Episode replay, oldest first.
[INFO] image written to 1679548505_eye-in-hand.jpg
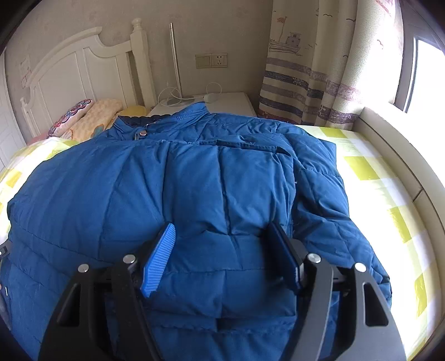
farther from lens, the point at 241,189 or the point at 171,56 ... point at 171,56
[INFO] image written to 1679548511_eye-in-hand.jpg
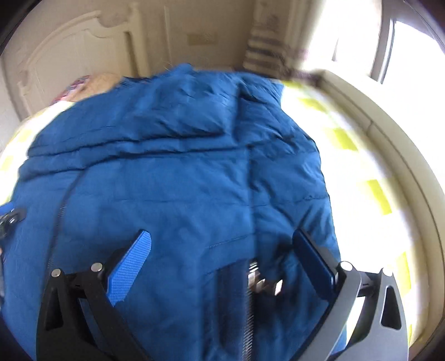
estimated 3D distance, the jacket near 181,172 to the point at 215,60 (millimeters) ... 1034
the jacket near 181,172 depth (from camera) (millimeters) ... 140
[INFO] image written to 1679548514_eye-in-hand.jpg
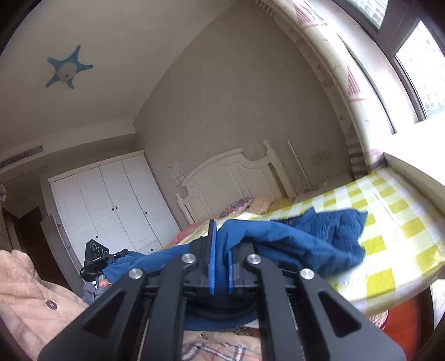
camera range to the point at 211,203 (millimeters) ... 2064
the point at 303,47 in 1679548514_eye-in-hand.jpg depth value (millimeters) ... 843
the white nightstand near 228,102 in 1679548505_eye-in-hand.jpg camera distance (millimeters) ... 755
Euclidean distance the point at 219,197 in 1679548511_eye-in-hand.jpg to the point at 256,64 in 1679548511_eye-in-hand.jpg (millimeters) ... 779
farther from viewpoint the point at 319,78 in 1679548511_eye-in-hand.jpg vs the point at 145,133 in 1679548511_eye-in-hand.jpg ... point at 319,78 in 1679548511_eye-in-hand.jpg
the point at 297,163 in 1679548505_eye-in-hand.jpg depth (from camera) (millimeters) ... 159
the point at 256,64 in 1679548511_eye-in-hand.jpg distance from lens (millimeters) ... 641
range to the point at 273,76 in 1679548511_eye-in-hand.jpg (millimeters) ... 645
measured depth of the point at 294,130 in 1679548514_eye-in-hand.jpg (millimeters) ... 1320
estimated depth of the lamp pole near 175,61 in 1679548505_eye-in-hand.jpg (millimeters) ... 724
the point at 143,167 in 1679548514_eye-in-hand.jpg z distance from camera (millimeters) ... 2613
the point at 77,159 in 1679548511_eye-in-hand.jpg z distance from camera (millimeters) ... 155
